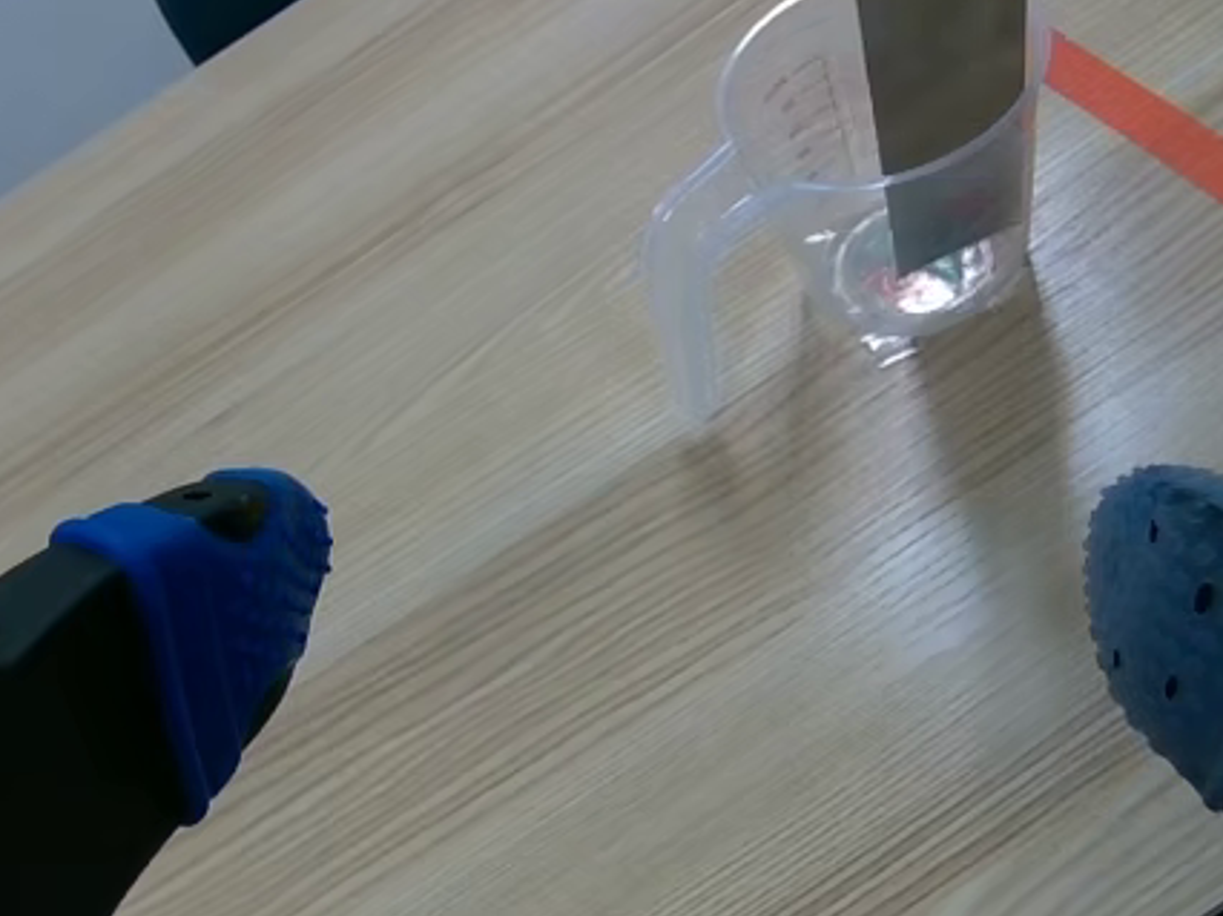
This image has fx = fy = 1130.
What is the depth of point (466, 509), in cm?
39.8
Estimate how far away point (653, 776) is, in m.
0.33
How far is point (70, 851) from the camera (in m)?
0.08
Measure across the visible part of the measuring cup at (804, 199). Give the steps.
True size ≈ 10.9 cm
Endpoints: (676, 186), (1030, 223)
Apparent size = √((1030 - 676)² + (223 - 186)²) = 356 px
